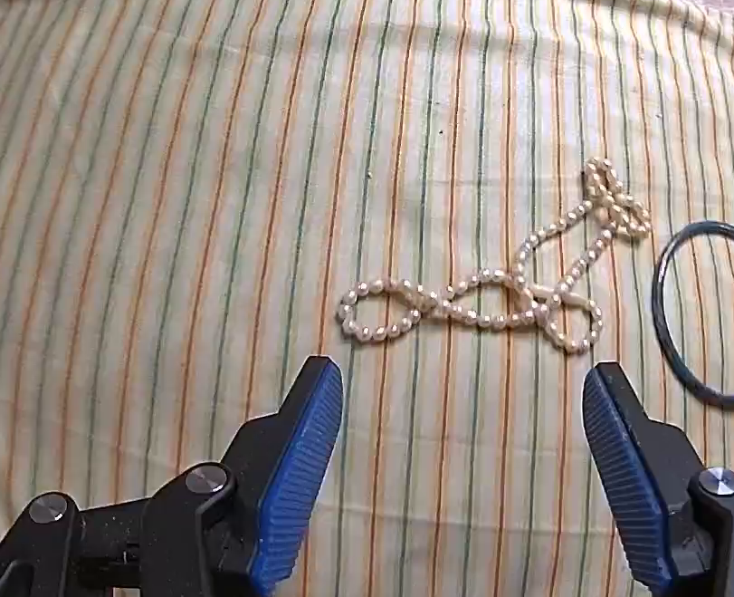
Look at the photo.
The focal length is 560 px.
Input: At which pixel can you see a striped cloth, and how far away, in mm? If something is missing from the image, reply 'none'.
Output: (95, 202), 162 mm
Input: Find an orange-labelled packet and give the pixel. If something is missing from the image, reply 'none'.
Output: none
